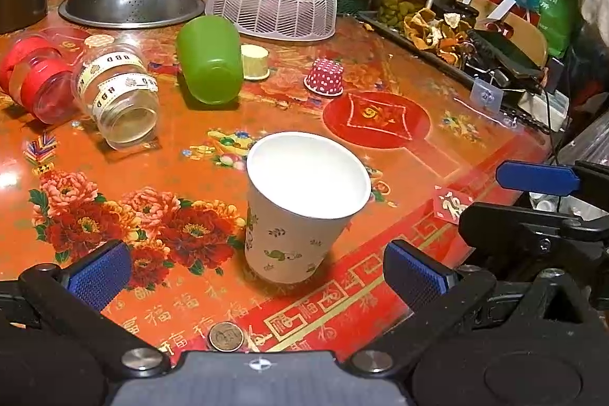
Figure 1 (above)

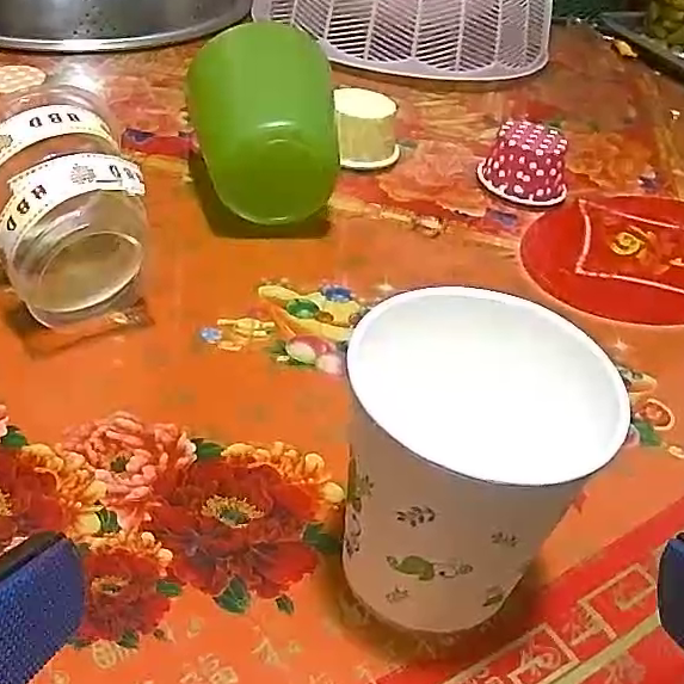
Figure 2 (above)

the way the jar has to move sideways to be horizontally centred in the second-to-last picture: right.
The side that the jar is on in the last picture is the left.
